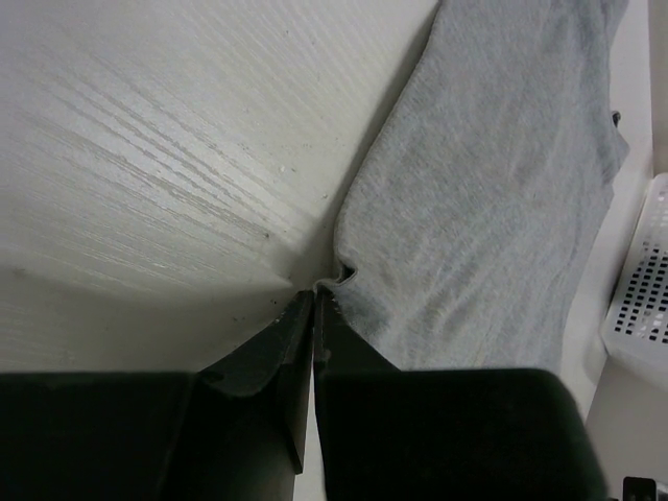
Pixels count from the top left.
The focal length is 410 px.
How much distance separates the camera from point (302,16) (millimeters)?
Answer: Approximately 128 mm.
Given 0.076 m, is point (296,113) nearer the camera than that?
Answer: No.
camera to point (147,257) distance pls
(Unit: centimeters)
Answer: Approximately 11.0 cm.
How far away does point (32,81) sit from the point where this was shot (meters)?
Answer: Approximately 0.086 m.
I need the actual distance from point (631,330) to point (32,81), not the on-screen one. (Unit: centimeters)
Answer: Approximately 69.3 cm.
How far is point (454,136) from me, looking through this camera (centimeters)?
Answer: Approximately 20.0 cm.
